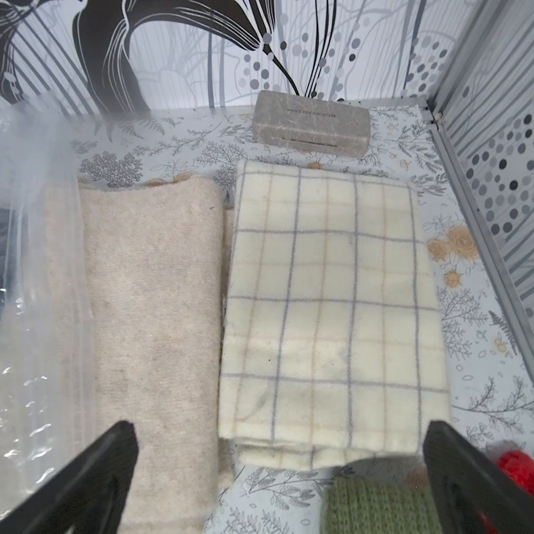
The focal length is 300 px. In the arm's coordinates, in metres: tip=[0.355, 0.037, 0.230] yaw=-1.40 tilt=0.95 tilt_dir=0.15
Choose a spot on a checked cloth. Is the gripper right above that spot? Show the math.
Checked cloth: at (329, 301)
Going straight down, the gripper lands at: (274, 437)
Offset right in the image ≈ 0.050 m
Offset up in the image ≈ 0.108 m
Image right, in the arm's axes = (cos(yaw), sin(yaw)) = (cos(-1.40), sin(-1.40)) = (0.170, -0.985)
Image up, in the arm's axes = (-sin(yaw), cos(yaw)) = (0.985, 0.170)
Move = offset right × image right + offset up × image up = 0.050 × (0.170, -0.985) + 0.108 × (0.985, 0.170) = (0.115, -0.031) m
New position = tip + move = (0.355, 0.037) + (0.115, -0.031) = (0.470, 0.006) m
Distance to move = √(0.115² + (-0.031)²) = 0.119 m
Lined up (within 0.02 m)? 0.119 ≥ 0.02, so no
